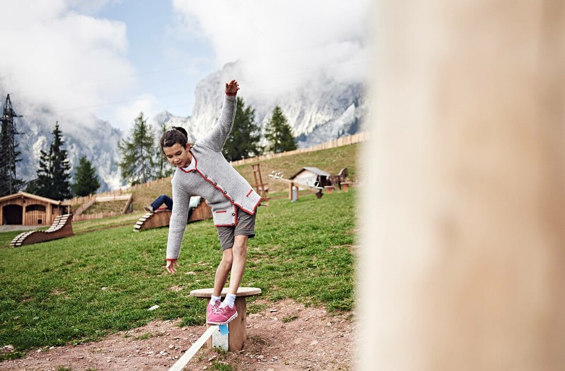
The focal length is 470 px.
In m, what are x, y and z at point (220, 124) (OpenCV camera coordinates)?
(-0.52, -0.51, 3.90)

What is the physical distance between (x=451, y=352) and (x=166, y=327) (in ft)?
16.3

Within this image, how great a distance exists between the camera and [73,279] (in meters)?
8.29

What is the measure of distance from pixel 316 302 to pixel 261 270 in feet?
7.14

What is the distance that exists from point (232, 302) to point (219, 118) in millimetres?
1532

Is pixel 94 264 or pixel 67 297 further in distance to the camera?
pixel 94 264

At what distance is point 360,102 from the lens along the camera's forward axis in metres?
1.03

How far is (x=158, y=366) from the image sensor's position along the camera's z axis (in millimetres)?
3977

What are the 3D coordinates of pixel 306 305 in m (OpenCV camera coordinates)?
(0.27, 1.37, 5.34)

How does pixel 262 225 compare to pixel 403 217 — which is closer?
pixel 403 217

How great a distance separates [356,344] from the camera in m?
3.96

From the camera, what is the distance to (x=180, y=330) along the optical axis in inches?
196

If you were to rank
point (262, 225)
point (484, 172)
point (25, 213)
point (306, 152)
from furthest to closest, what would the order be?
point (306, 152) → point (25, 213) → point (262, 225) → point (484, 172)

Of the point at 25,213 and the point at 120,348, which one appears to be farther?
the point at 25,213

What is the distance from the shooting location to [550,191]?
57 centimetres

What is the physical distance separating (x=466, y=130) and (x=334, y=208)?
13.0 metres

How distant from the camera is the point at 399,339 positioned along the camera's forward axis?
0.66 meters

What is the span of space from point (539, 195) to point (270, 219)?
40.5 ft

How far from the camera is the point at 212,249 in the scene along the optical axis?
960cm

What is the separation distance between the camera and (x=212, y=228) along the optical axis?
40.7ft

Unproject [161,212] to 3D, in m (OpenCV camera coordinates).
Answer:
(-3.80, 0.84, 14.62)

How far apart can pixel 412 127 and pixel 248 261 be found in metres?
7.78

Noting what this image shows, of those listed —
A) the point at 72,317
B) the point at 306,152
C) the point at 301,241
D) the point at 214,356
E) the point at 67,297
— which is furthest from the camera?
the point at 306,152
